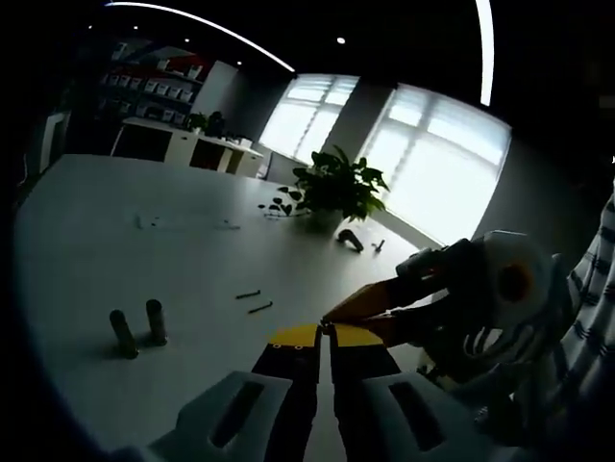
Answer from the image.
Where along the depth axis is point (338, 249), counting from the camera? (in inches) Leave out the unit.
30.5
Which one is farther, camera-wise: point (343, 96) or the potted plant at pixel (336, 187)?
point (343, 96)
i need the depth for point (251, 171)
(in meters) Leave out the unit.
3.089
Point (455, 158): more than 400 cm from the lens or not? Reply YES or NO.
NO
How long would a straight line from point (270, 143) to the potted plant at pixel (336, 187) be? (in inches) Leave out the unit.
139.5
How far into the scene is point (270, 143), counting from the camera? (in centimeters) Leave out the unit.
374.4
